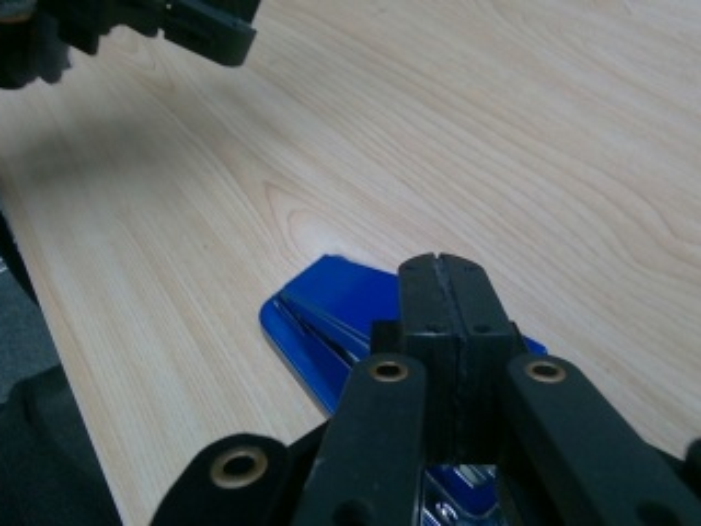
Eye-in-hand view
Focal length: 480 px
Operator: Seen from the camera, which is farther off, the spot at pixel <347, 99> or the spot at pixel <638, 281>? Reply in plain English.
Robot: Depth comparison of the spot at pixel <347, 99> and the spot at pixel <638, 281>: the farther is the spot at pixel <347, 99>.
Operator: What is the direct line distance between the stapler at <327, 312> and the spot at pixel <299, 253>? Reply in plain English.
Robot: The vector from the stapler at <327, 312> to the spot at pixel <299, 253> has a length of 5.6cm.
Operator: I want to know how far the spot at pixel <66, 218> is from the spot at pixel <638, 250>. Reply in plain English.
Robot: The real-world distance between the spot at pixel <66, 218> and the spot at pixel <638, 250> is approximately 30.6cm.
